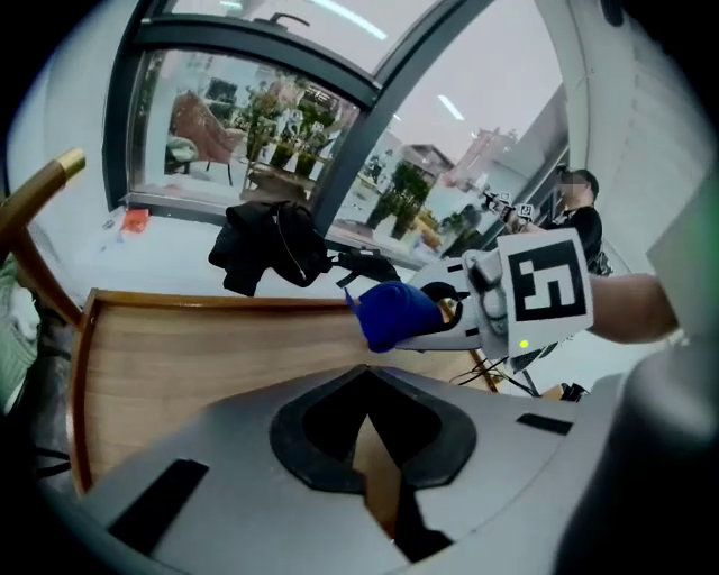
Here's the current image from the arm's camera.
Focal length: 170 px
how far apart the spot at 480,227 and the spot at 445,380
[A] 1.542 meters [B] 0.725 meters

A

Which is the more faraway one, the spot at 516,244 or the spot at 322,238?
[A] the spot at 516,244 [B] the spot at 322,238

B

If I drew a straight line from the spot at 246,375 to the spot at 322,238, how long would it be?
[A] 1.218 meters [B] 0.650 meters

B

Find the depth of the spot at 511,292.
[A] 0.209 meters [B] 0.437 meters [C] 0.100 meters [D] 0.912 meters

C

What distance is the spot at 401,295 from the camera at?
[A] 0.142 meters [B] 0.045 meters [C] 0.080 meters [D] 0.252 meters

A

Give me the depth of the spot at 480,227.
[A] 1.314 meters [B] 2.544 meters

A

